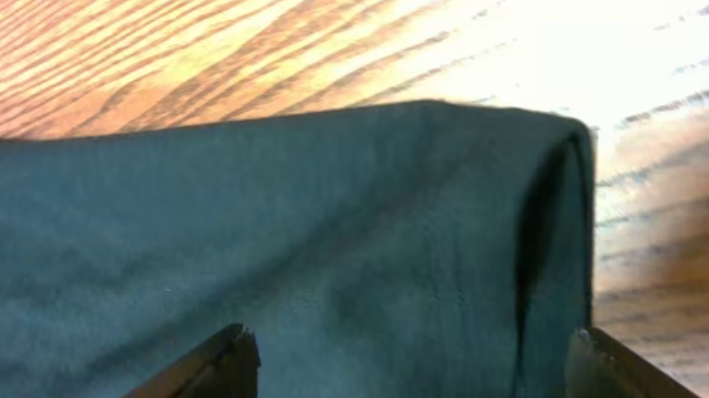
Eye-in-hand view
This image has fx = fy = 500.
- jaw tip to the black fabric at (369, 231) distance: 2.1 inches
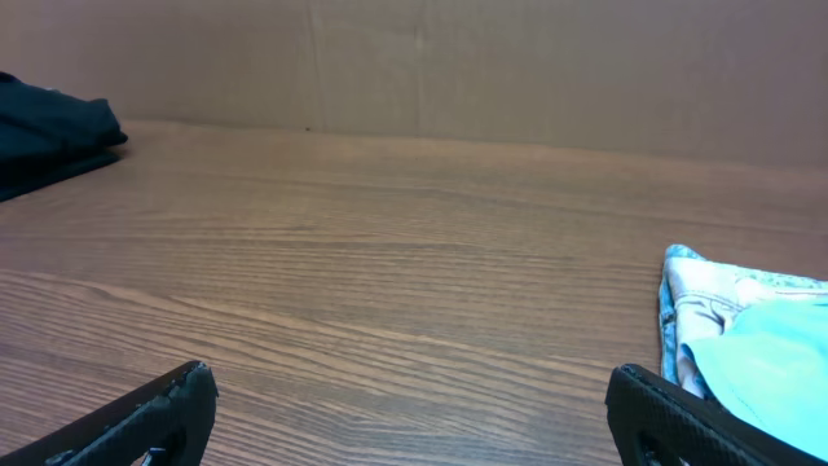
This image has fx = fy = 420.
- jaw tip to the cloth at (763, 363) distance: 9.9 inches
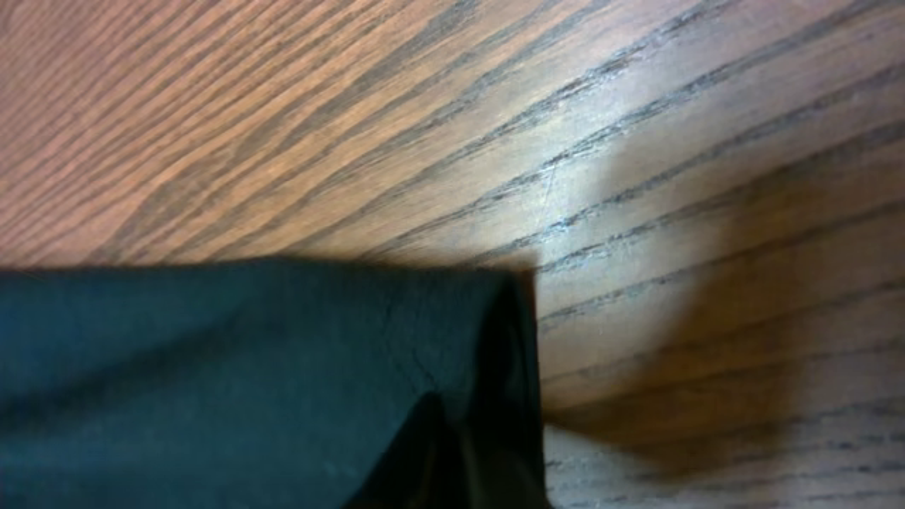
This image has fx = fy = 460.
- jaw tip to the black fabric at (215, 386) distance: 3.3 inches
